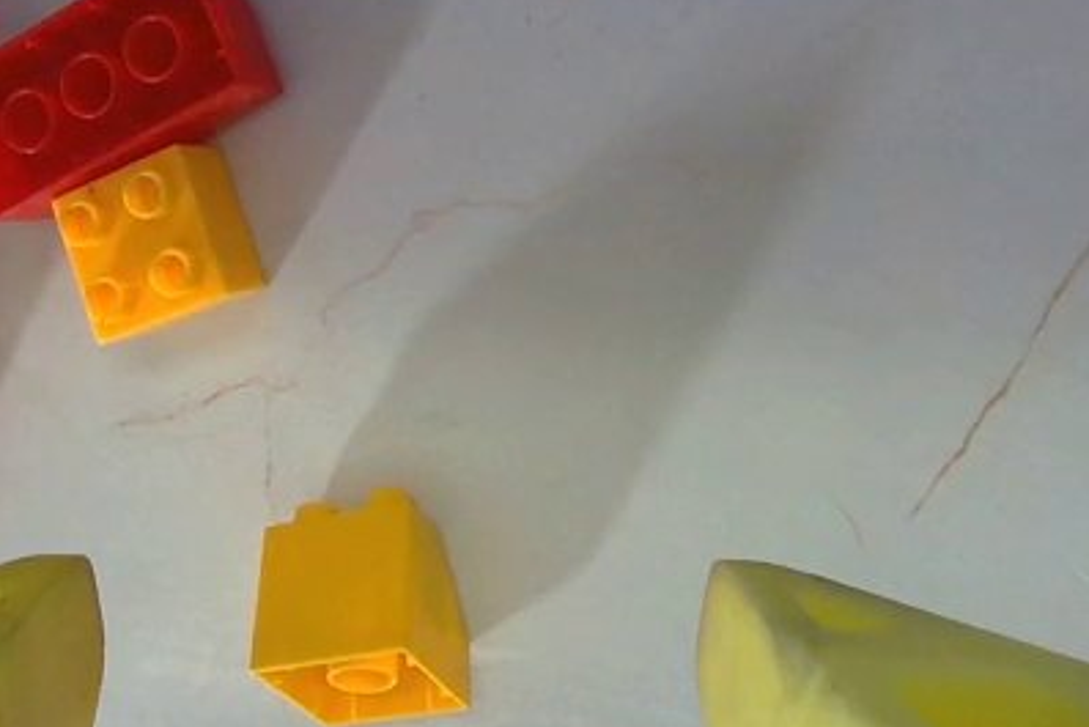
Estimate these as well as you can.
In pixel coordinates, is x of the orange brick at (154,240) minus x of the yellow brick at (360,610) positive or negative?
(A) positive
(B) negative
(B)
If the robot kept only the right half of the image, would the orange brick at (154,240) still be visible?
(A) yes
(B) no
(B)
